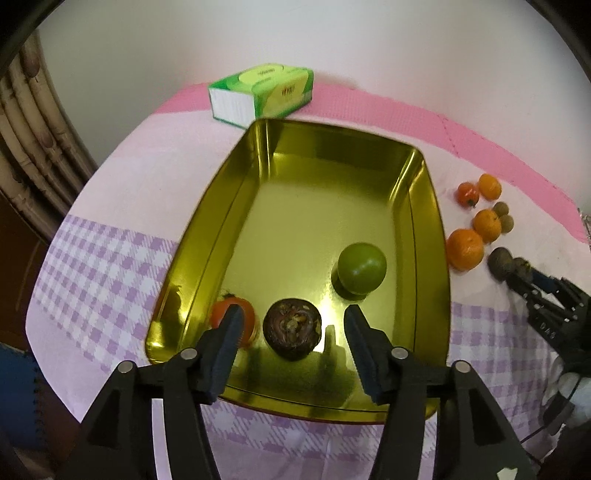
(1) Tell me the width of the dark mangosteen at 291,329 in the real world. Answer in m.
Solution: Approximately 0.038 m.
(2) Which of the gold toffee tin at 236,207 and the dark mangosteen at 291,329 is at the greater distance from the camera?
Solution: The gold toffee tin, it's more distant.
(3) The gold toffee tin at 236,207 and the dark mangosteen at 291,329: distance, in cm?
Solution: 12.5 cm
